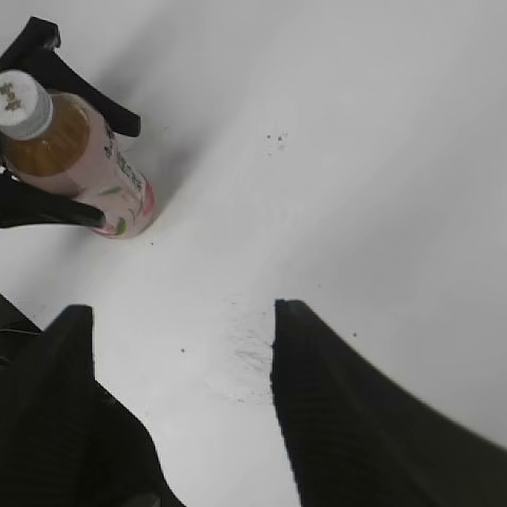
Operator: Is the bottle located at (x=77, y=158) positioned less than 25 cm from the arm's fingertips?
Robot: Yes
